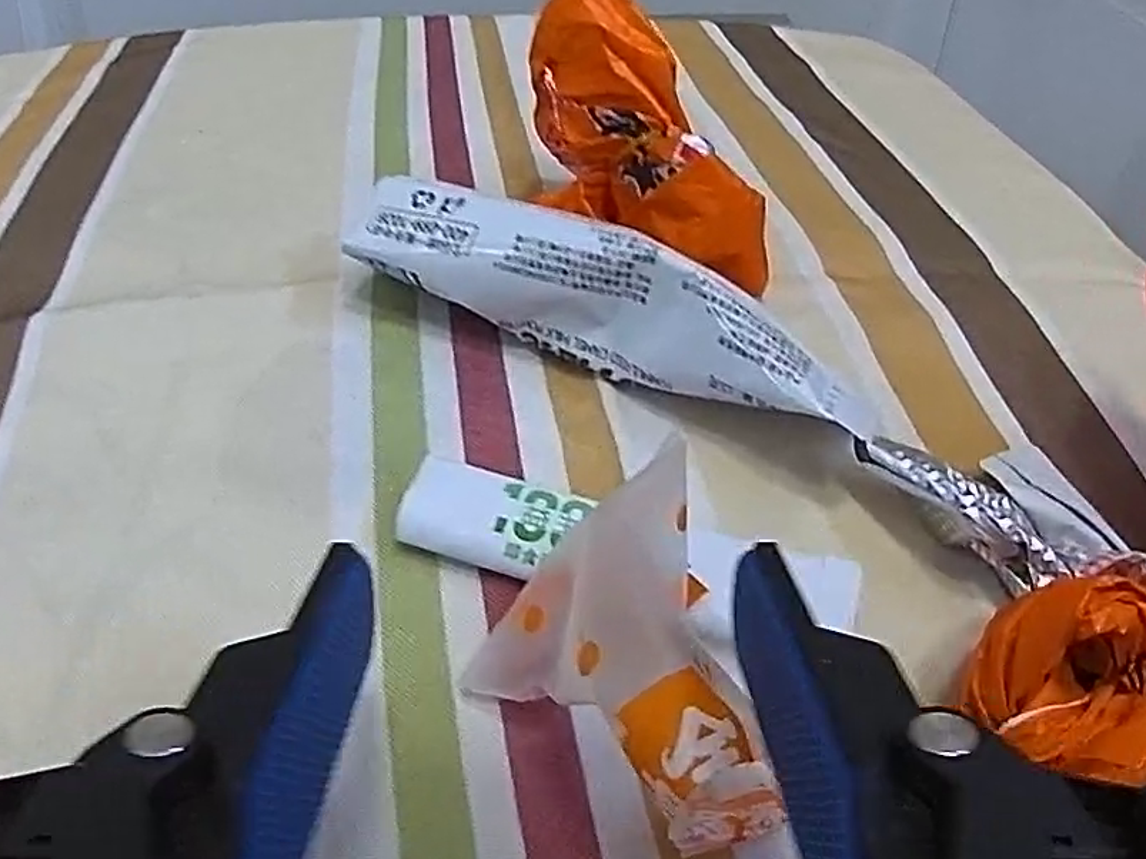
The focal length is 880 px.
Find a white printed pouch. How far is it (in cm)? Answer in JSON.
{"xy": [595, 297], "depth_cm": 19.9}
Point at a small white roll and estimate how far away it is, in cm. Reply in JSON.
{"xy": [495, 518], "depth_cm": 16.4}
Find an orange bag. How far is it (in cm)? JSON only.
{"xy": [627, 112], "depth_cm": 22.4}
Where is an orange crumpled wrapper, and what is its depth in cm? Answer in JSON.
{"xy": [1082, 668], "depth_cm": 12.3}
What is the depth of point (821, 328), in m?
0.230
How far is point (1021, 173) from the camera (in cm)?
31.6
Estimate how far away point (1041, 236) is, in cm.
27.8
